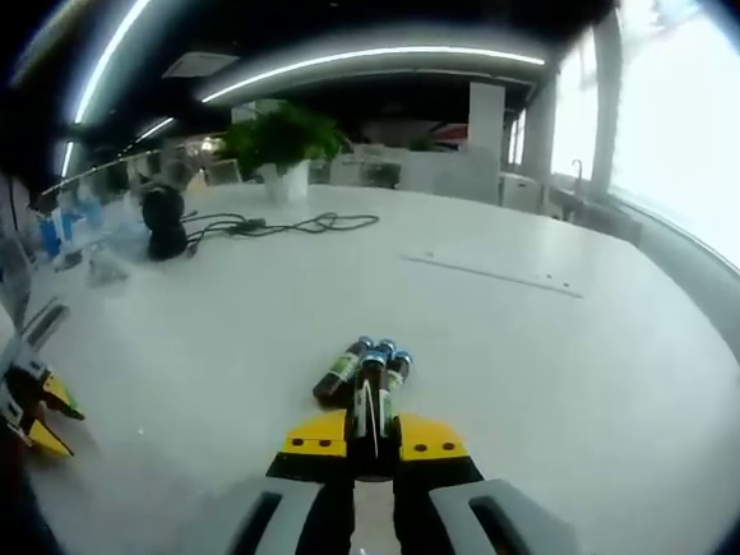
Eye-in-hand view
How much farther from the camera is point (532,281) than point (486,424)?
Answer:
0.193 metres
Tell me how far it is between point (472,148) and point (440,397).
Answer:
4.902 metres
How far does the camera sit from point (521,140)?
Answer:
3.717 metres
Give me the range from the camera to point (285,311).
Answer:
0.284 metres
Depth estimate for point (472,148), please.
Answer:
4.103 metres
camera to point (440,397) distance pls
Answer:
0.185 metres
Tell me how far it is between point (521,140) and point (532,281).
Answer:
4.778 metres
